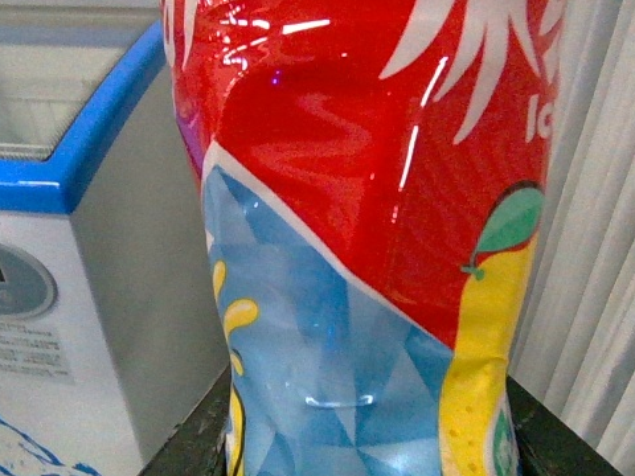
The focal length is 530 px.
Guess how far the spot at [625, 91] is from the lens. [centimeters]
46.3 cm
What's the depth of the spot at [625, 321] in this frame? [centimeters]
42.6 cm
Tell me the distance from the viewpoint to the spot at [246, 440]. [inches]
2.7 in
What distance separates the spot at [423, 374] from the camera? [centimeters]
6.2 cm
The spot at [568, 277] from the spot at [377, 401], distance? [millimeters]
590 mm
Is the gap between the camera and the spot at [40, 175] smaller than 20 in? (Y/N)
Y
